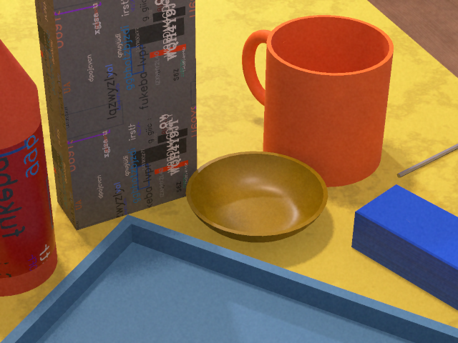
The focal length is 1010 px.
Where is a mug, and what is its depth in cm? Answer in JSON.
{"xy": [322, 103], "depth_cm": 68.0}
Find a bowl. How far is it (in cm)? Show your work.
Pixel: (256, 196)
Edges: (187, 197), (327, 197)
Apparent size = 327 - 187 = 140 px
Physical size ≈ 9.4 cm
Distance = focal length * physical size / apparent size = 1010 * 9.4 / 140 = 67.8 cm
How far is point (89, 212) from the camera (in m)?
0.67
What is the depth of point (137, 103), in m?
0.65
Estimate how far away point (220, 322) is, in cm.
60.3
